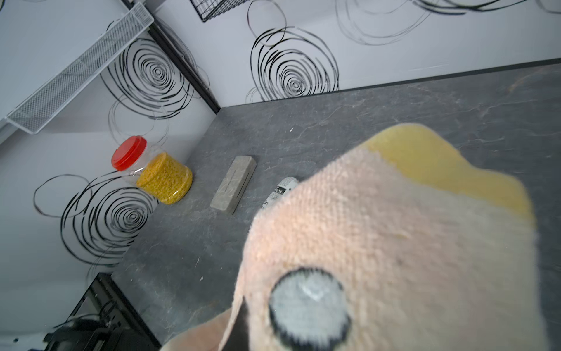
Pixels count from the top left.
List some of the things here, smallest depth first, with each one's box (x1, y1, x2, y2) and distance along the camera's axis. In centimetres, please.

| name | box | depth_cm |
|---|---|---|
| gray rectangular block | [210, 156, 256, 214] | 52.2 |
| plastic jar with red lid | [111, 136, 193, 204] | 56.2 |
| white mesh shelf | [6, 3, 154, 134] | 57.0 |

